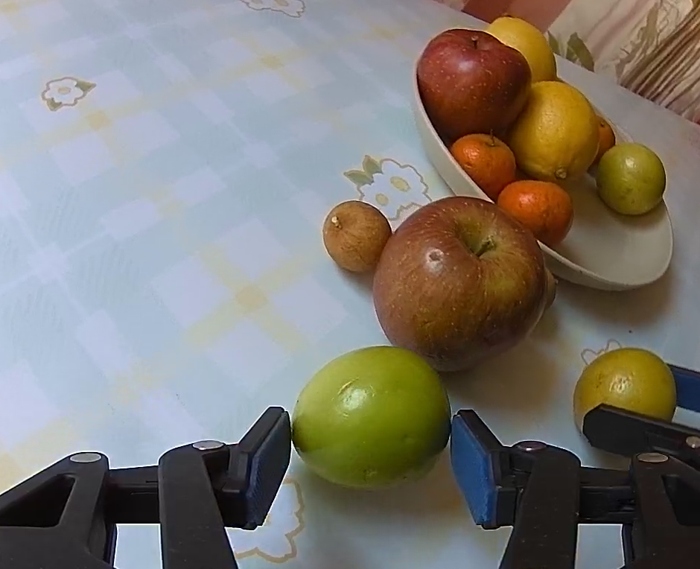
Is the camera closer to pixel (366, 442) than to pixel (499, 380)? (Y/N) Y.
Is the camera closer to pixel (48, 38) than to pixel (392, 525)? (Y/N) N.
Is the camera closer to pixel (657, 99) than to pixel (606, 408)? (Y/N) N.
